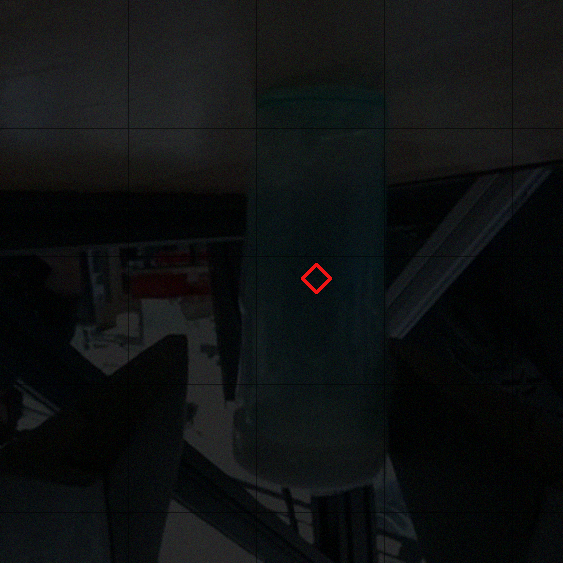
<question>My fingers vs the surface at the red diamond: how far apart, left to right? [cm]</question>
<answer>right 0.3</answer>
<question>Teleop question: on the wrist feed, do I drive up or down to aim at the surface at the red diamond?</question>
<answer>up</answer>
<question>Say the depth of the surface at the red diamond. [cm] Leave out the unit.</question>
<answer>8.3</answer>
